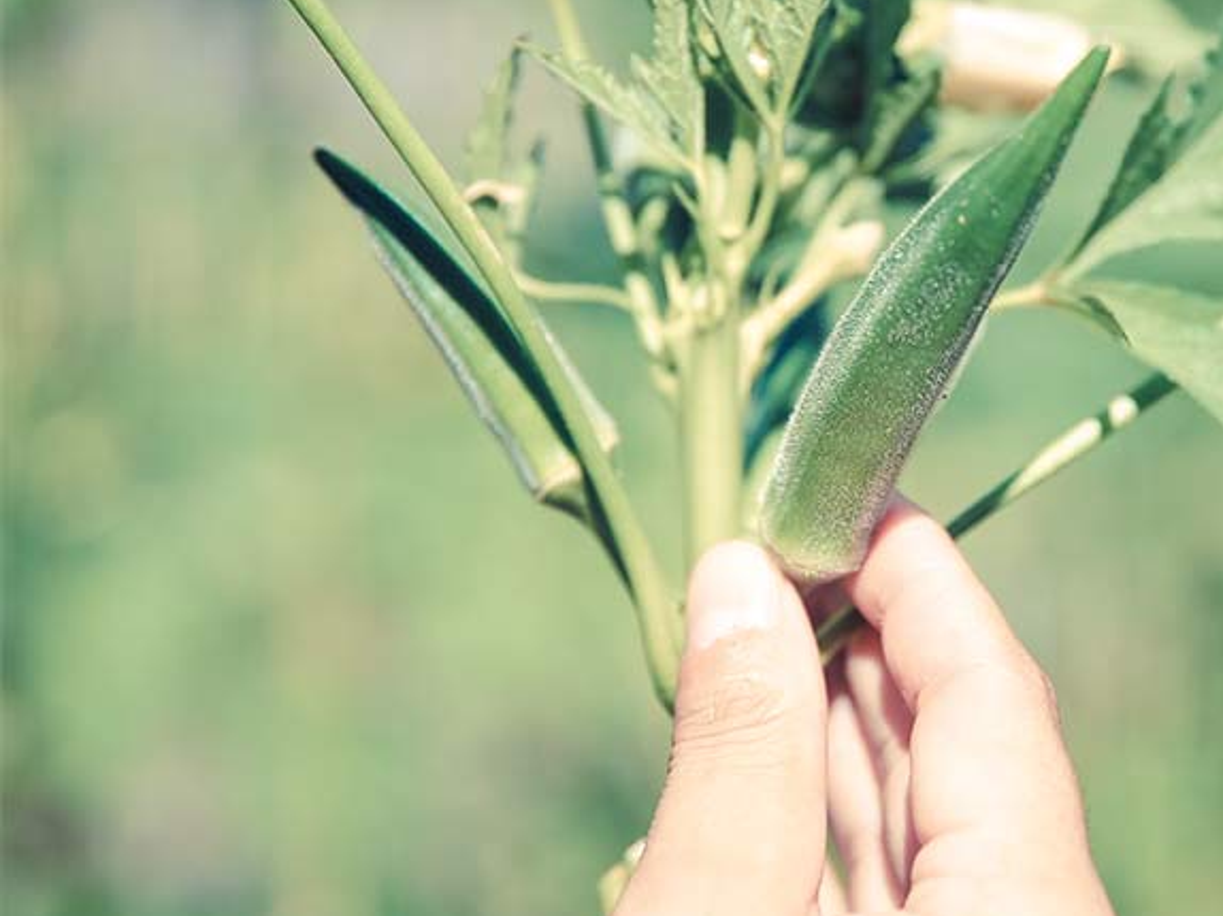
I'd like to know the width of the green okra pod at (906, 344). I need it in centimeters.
1.9

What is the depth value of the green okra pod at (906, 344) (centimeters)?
44.1

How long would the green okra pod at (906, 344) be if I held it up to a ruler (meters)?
0.097

